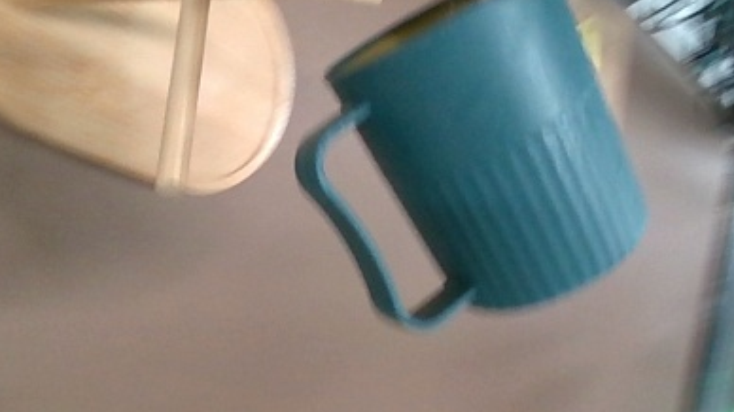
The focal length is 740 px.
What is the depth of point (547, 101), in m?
0.21
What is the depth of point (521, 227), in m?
0.23
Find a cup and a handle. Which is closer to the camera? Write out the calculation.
Cup: pixel (477, 110), depth ≈ 21.1 cm
Handle: pixel (456, 293), depth ≈ 25.0 cm
Comparison: 21.1 < 25.0
Closer: cup
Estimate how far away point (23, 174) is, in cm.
36.2
